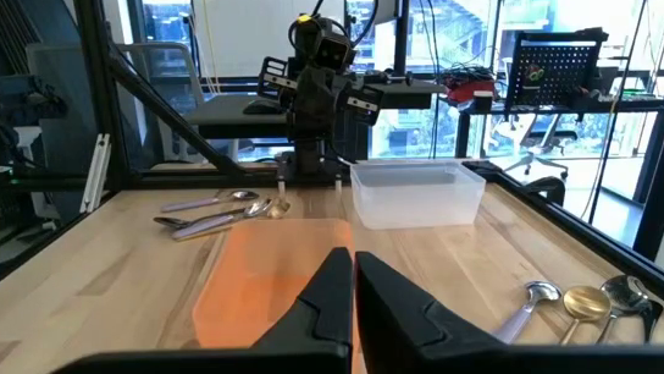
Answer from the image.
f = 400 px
the spot at pixel (99, 224) compared to the spot at pixel (574, 36), nearer: The spot at pixel (99, 224)
the spot at pixel (521, 252) distance from the spot at pixel (510, 139): 3481 millimetres
the spot at pixel (397, 51) camera distance: 1406 millimetres
estimated 3D distance, the spot at pixel (397, 51) to the spot at pixel (574, 36): 1358 millimetres
more remote of the spot at pixel (521, 252) and the spot at pixel (510, 139): The spot at pixel (510, 139)
